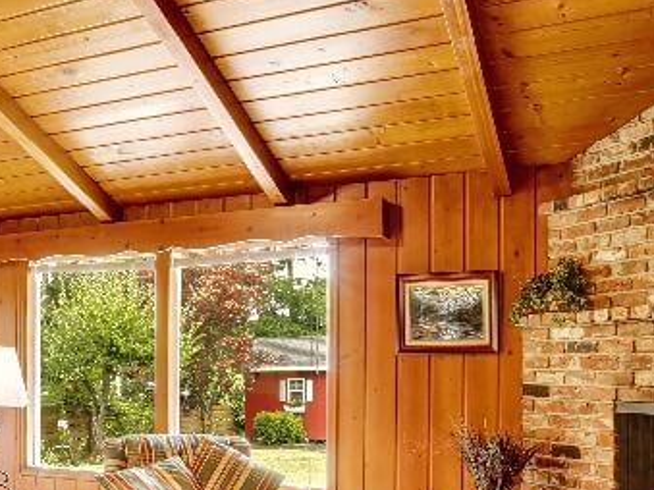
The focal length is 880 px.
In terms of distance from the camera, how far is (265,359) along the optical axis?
17.8 ft

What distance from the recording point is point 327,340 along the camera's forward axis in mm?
5058

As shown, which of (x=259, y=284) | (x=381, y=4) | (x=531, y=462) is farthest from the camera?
(x=259, y=284)

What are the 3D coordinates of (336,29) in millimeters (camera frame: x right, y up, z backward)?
(24, 901, -3848)

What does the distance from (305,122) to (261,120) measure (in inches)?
8.9

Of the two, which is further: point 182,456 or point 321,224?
point 321,224

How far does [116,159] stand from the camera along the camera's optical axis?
5.06 metres

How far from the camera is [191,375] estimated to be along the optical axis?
550cm

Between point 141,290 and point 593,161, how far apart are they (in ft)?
9.49

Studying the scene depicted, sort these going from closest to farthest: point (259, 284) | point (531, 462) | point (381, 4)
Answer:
point (381, 4) < point (531, 462) < point (259, 284)

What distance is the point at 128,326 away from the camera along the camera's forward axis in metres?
5.78

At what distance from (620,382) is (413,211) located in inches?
55.2

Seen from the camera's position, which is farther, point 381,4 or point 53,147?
point 53,147

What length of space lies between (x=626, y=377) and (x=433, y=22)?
5.89 ft

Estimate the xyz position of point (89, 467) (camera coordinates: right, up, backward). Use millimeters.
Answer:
(-1603, -1500, -5654)

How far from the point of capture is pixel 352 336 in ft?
16.2

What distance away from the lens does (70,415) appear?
5811 mm

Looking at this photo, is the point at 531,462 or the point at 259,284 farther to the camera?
the point at 259,284

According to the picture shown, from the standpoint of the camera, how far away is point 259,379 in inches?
214

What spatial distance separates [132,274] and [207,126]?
1.57 m

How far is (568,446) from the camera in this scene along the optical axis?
4302 mm

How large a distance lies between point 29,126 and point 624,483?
3.49 meters

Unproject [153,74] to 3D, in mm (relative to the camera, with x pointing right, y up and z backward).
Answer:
(-850, 821, -4261)
